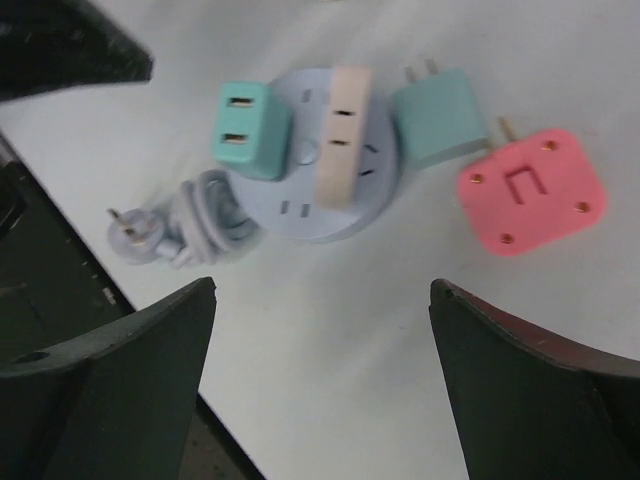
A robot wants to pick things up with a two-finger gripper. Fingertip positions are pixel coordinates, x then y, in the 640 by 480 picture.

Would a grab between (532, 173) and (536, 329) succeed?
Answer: No

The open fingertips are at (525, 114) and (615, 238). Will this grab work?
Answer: Yes

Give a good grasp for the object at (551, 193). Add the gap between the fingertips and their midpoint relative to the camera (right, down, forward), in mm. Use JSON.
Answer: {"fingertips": [[448, 229], [604, 160]], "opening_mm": 88, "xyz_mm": [110, -26, 215]}

